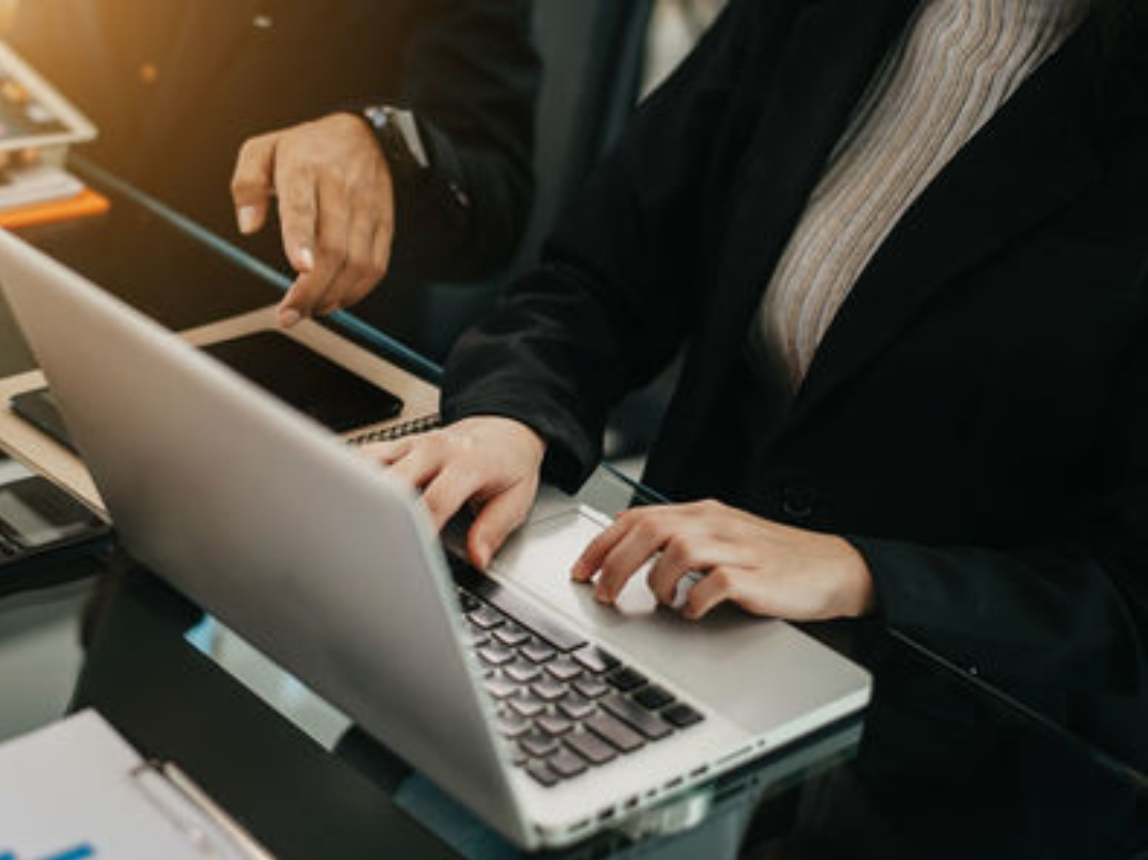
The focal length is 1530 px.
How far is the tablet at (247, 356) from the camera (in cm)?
132.2
